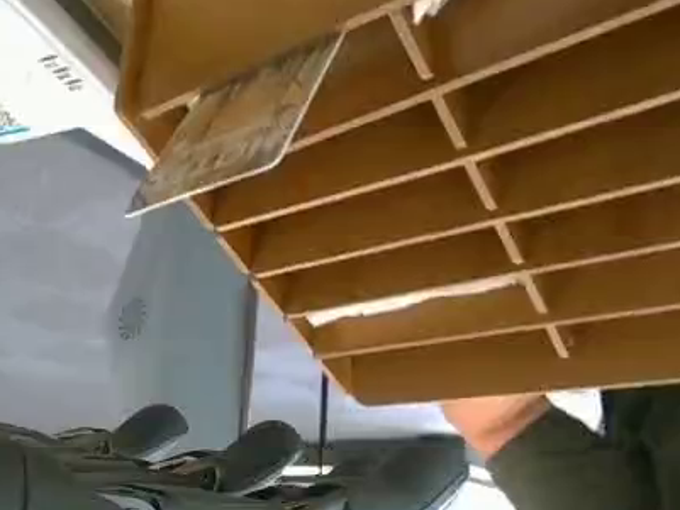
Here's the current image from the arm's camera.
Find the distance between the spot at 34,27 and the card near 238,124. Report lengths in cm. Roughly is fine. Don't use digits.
Twelve centimetres.

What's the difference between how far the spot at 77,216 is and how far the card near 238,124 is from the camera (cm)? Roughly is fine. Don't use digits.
One hundred ninety-nine centimetres.

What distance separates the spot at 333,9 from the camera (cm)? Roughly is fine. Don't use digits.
Twenty centimetres.

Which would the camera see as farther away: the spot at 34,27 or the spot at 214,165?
The spot at 34,27.

